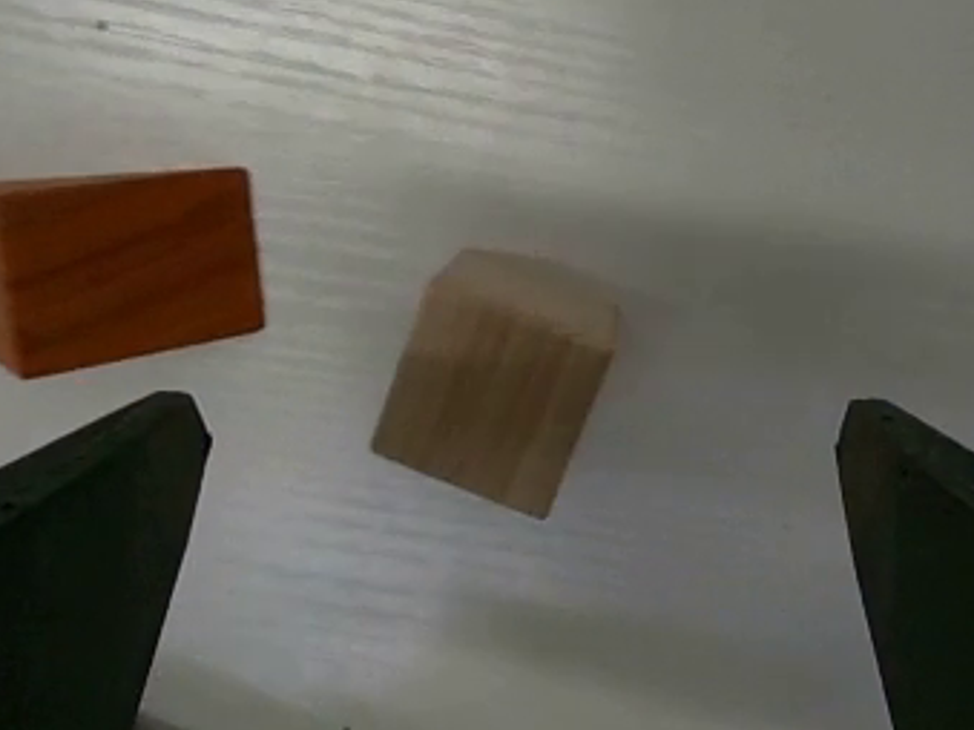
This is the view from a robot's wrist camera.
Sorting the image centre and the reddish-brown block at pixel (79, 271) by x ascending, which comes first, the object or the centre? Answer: the object
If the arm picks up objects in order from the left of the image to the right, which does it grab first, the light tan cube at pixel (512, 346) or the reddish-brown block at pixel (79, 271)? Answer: the reddish-brown block
